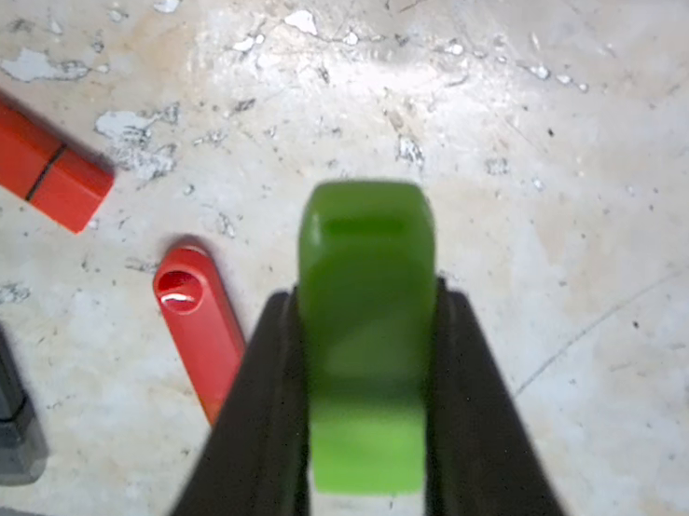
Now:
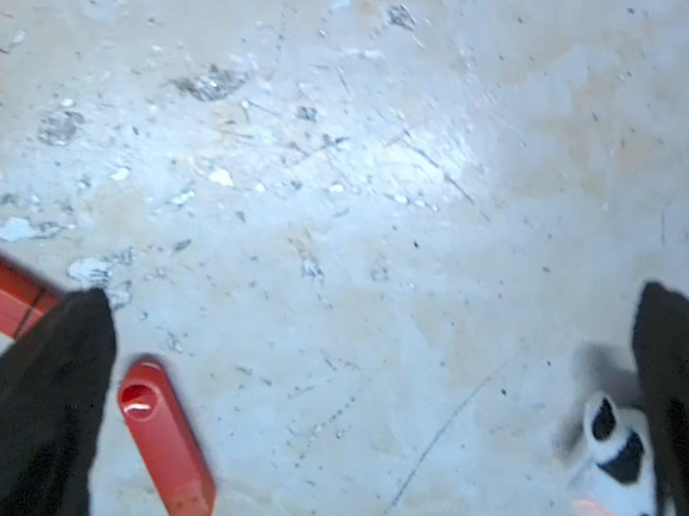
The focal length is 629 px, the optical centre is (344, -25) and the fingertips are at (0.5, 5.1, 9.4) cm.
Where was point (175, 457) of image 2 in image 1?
[220, 358]
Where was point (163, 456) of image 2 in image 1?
[205, 356]
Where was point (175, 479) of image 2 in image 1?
[218, 382]
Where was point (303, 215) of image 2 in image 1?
[406, 80]
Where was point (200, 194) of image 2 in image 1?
[272, 40]
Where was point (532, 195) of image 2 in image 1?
out of view
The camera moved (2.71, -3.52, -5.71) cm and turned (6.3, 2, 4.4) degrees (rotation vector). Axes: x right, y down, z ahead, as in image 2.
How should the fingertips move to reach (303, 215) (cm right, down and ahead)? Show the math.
Same point in image 1: (406, 80)
Lens distortion: small
Without the rotation = (406, 80) rotated by (-6.3, -2, -4.4) degrees = (396, 148)
Shift in x = 396 − 303 = 93 px
Pixels from centre = 396 − 344 = 52 px
Depth = (focal length × move right − pixels from centre × move ahead) ÷ shift = (629 × 2.71 − 52 × (-5.71)) ÷ 93 = (1704.59 − (-296.92)) ÷ 93 = 2001.51 ÷ 93 = 21.5 cm
Right of the camera ≈ -1.4 cm
Down from the camera ≈ 7.7 cm
Offset = (right, down, depth) − fingertips = (-1.4, 7.7, 21.5) − (0.5, 5.1, 9.4) = (-1.9, 2.6, 12.1) cm
Is that point where the fingertips would close? no
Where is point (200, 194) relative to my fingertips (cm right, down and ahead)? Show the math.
Same point in image 1: (272, 40)
Lens distortion: small, but non-square pixels can throw off triangulation
Depth ≈ 21.7 cm
Right of the camera ≈ -5.0 cm
Down from the camera ≈ 7.1 cm
Offset = (right, down, depth) − fingertips = (-5.0, 7.1, 21.7) − (0.5, 5.1, 9.4) = (-5.5, 2.0, 12.3) cm
Is that point where the fingertips would close? no
